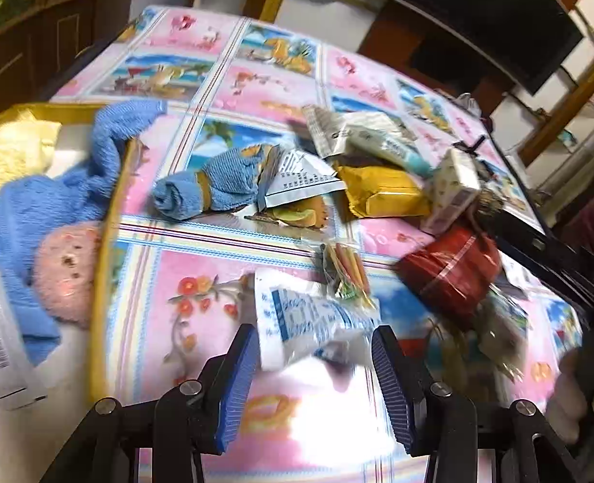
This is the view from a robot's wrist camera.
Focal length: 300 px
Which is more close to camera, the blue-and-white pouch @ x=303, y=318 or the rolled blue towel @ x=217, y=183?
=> blue-and-white pouch
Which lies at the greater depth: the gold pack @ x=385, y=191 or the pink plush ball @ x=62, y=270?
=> gold pack
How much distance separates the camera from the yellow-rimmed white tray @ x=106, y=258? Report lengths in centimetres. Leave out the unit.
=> 11.3
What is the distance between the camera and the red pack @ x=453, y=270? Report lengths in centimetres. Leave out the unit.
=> 21.4
